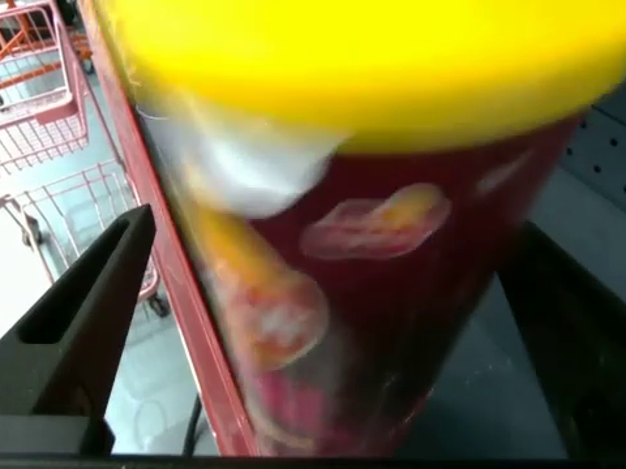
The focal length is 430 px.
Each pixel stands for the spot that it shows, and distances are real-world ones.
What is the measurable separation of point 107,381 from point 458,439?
0.176 m

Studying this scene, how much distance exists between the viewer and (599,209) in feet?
1.052

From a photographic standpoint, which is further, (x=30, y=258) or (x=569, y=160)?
(x=30, y=258)

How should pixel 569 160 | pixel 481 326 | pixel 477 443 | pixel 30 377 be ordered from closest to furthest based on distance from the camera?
1. pixel 30 377
2. pixel 477 443
3. pixel 481 326
4. pixel 569 160

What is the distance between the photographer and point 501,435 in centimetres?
21.1

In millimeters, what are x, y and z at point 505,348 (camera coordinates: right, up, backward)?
(105, -63, -241)

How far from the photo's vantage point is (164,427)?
102.1 centimetres

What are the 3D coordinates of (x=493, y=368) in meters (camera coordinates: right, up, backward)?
(0.095, -0.071, -0.234)

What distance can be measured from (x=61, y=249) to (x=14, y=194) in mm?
232

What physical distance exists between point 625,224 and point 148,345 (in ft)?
3.637

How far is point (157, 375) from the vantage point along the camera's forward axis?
3.597ft

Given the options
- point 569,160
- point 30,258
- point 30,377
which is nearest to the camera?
point 30,377

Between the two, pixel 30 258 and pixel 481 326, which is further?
pixel 30 258

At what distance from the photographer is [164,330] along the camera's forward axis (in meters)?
1.158

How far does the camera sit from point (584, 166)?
33.9 centimetres

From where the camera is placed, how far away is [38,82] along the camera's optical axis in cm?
184.9

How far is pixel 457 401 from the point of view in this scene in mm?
221

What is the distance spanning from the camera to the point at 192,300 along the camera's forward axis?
0.866 feet

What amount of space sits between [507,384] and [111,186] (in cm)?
147.1

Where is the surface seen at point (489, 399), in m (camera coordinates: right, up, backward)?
(0.089, -0.083, -0.222)

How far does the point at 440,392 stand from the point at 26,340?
0.651 feet

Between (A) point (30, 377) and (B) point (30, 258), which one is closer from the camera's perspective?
(A) point (30, 377)

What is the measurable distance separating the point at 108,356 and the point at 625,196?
0.353 m
